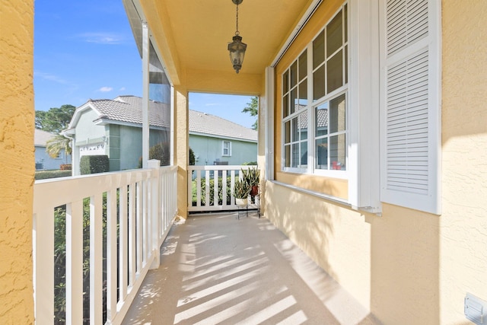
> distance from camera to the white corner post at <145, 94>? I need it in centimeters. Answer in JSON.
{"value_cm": 364}
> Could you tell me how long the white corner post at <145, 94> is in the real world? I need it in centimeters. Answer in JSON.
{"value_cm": 184}
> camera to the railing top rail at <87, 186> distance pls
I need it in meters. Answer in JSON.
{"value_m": 2.02}
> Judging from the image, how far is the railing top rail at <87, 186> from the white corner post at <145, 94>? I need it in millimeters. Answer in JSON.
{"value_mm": 1921}
